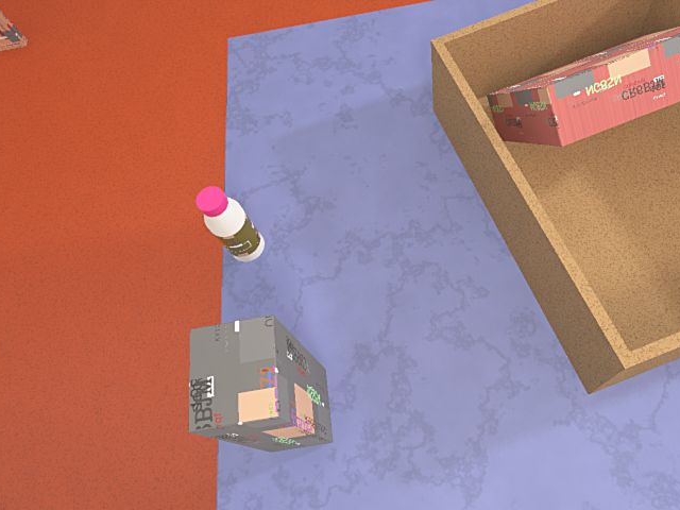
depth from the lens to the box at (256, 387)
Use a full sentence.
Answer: The z-distance from the camera to the box at (256, 387) is 14.9 inches.
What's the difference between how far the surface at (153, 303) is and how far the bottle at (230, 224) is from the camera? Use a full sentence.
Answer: Along the optical axis, the surface at (153, 303) is offset behind the bottle at (230, 224) by 39.3 inches.
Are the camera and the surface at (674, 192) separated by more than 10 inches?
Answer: yes
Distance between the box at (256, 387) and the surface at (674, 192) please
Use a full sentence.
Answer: Measured point to point, the box at (256, 387) and the surface at (674, 192) are 20.3 inches apart.
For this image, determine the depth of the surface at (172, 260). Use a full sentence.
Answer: The picture puts the surface at (172, 260) at a depth of 63.7 inches.
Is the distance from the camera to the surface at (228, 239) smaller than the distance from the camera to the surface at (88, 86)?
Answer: yes
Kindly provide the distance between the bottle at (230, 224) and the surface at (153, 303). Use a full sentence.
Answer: The distance from the bottle at (230, 224) to the surface at (153, 303) is 43.3 inches.
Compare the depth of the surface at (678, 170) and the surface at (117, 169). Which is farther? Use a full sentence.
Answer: Looking at the surface at (678, 170) and the surface at (117, 169), the one further back is the surface at (117, 169).
